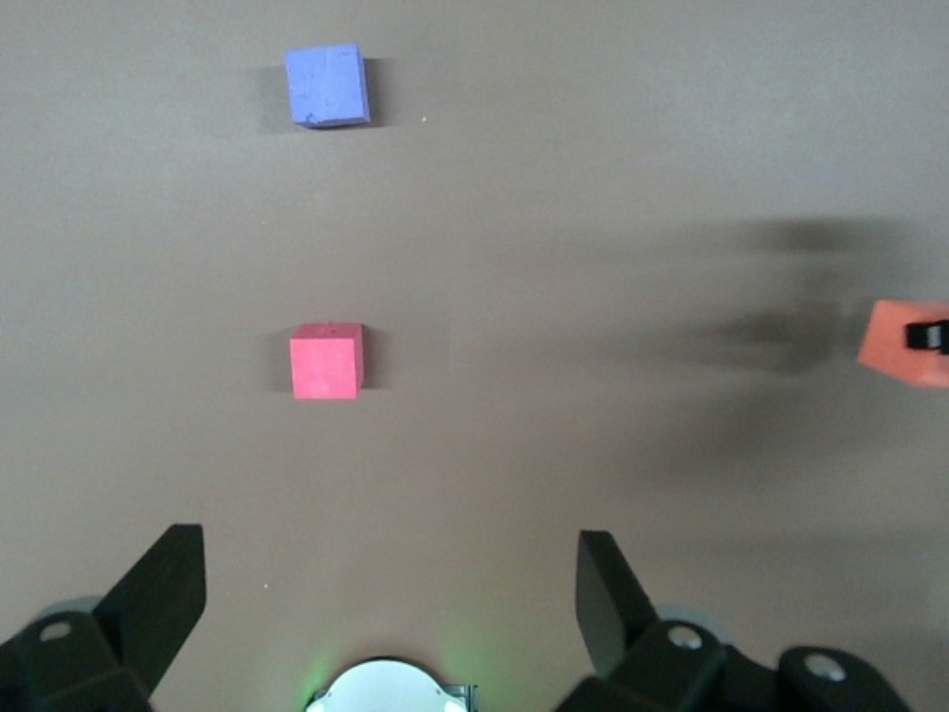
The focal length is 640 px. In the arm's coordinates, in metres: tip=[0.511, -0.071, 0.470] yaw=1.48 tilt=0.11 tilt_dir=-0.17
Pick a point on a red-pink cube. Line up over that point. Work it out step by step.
Red-pink cube: at (329, 360)
Where the gripper would land: (425, 297)
Offset right in the image ≈ -0.089 m
Offset up in the image ≈ -0.048 m
Image right, in the arm's axes = (cos(yaw), sin(yaw)) = (cos(1.48), sin(1.48)) = (0.091, 0.996)
Image up, in the arm's axes = (-sin(yaw), cos(yaw)) = (-0.996, 0.091)
Move = offset right · image right + offset up · image up = -0.089 · (0.091, 0.996) + (-0.048) · (-0.996, 0.091) = (0.040, -0.093) m
Target = tip + move = (0.511, -0.071) + (0.040, -0.093) = (0.551, -0.164) m
Distance to move = √(0.040² + (-0.093)²) = 0.101 m
Lined up to begin with (within 0.02 m)? 0.101 ≥ 0.02, so no
